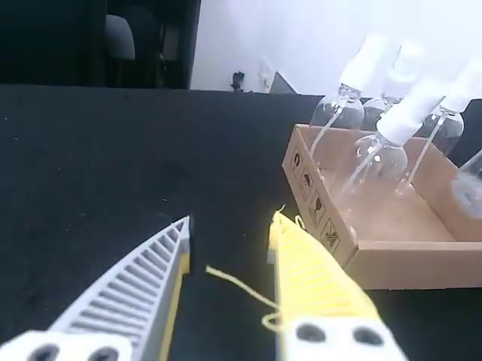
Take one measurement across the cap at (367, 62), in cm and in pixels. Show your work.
Physical size ≈ 1.7 cm
Opposite edges: (355, 56), (376, 66)
Apparent size = √((376 - 355)² + (66 - 56)²) = 23 px
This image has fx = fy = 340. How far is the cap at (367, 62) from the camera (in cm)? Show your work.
Depth = focal length × physical size / apparent size = 340 × 1.7 / 23 = 25.1 cm
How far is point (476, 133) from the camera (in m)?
0.54
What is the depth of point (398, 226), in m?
0.33
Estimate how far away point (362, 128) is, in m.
0.30
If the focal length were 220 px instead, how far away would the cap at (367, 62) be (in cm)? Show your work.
Depth = focal length × physical size / apparent size = 220 × 1.7 / 23 = 16.3 cm
